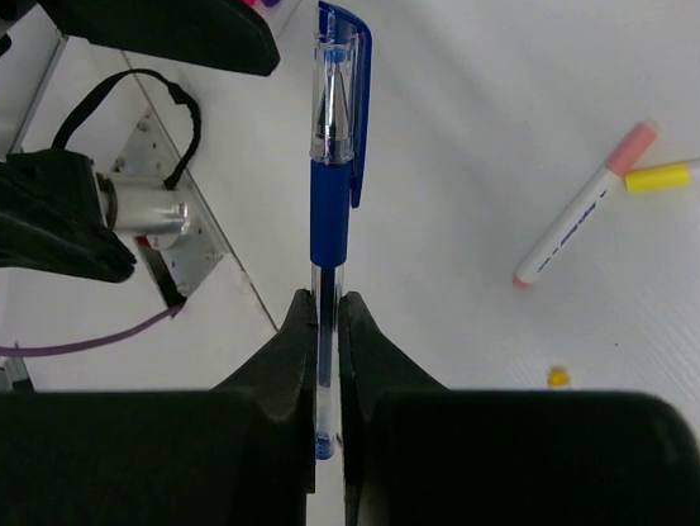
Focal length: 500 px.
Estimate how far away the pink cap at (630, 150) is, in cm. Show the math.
Real size ≈ 3.4 cm
Opposite edges: (613, 171), (652, 124)
Size in the image = sqrt((652 - 613)^2 + (171 - 124)^2) = 61 px
Distance from the camera = focal length * real size / size in the image = 500 * 3.4 / 61 = 27.9 cm
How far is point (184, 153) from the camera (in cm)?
53.2
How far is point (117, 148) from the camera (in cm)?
59.8
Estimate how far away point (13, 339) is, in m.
0.817
